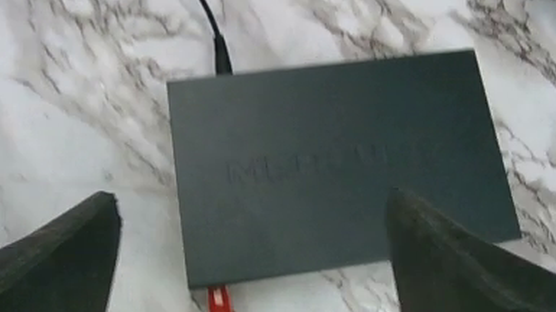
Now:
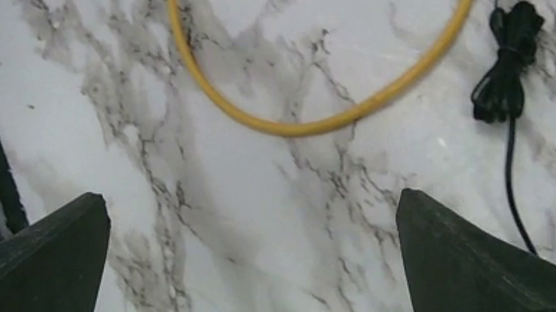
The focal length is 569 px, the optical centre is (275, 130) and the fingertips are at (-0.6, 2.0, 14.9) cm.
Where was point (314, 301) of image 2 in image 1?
[18, 85]
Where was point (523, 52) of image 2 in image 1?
out of view
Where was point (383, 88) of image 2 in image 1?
out of view
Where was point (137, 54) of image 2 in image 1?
out of view
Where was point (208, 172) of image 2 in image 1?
out of view
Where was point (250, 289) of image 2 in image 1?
out of view
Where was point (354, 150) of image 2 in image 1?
out of view
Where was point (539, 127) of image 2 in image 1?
out of view
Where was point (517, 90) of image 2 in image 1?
out of view
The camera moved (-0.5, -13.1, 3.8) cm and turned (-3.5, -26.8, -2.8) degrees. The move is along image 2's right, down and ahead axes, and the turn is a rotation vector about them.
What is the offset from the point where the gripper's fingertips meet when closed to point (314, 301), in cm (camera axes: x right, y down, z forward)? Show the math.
Same point in image 1: (18, 85)
Lens distortion: small
With the camera's turn undone = (18, 85) rotated by (3.5, 26.8, 2.8) degrees = (302, 49)
Shift in y = 49 - 301 = -252 px
Pixels from centre = 49 - 130 = -81 px
Depth = (focal length · move down - pixels from centre · move ahead) / shift = (569 · (-13.1) - (-81) · 3.8) / (-252) = (-7453.9 - (-307.8)) / (-252) = -7146.1 / (-252) = 28.4 cm
Right of the camera = (x - centre x) · depth / focal length = (314 - 275) · 28.4 / 569 = 1.9 cm
Down from the camera = (y - centre y) · depth / focal length = (301 - 130) · 28.4 / 569 = 8.5 cm
From the fingertips = (right, down, depth) - fingertips = (1.9, 8.5, 28.4) - (-0.6, 2.0, 14.9) = (2.5, 6.5, 13.5) cm
Between the fingers? no
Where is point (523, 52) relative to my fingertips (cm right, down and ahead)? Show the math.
Same point in image 1: out of view, so can't triangulate
Depth by eye ≈ 26.0 cm
Right of the camera = (x - centre x) · depth / focal length = (523 - 275) · 26.0 / 569 = 11.3 cm
Down from the camera = (y - centre y) · depth / focal length = (52 - 130) · 26.0 / 569 = -3.6 cm
From the fingertips = (right, down, depth) - fingertips = (11.3, -3.6, 26.0) - (-0.6, 2.0, 14.9) = (11.9, -5.6, 11.1) cm
Between the fingers? no
